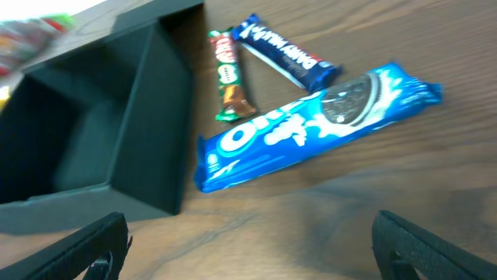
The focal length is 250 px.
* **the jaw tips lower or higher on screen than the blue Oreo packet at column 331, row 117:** lower
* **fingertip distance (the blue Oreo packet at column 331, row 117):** 116 mm
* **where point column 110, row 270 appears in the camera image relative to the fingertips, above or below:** below
